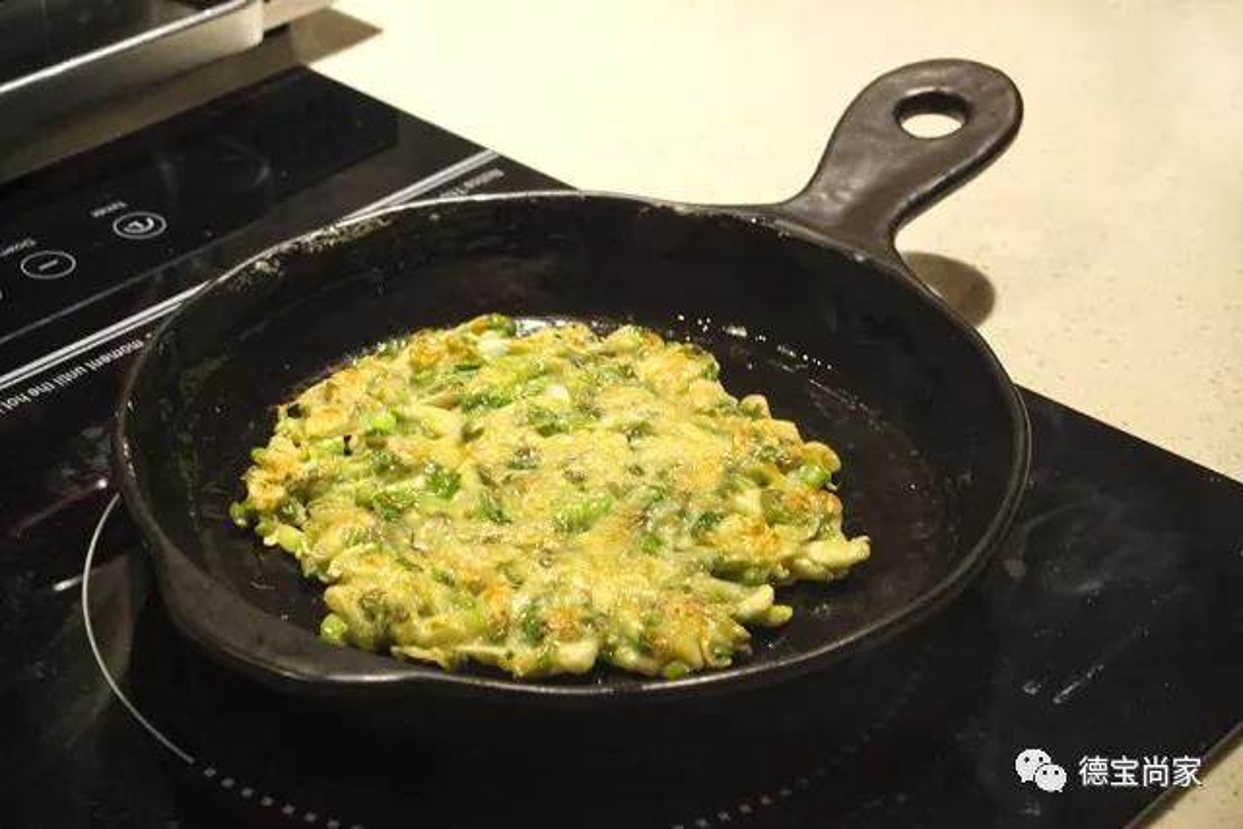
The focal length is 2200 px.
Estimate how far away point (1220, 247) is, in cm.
83.3
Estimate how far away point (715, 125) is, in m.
0.92
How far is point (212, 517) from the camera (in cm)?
65.0
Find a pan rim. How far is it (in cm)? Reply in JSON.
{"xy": [546, 688], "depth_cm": 52.6}
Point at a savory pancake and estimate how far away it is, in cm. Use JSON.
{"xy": [548, 501], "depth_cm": 63.8}
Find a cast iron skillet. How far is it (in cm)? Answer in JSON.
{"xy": [612, 270], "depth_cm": 74.1}
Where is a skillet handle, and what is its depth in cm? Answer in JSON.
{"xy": [902, 160], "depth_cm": 72.6}
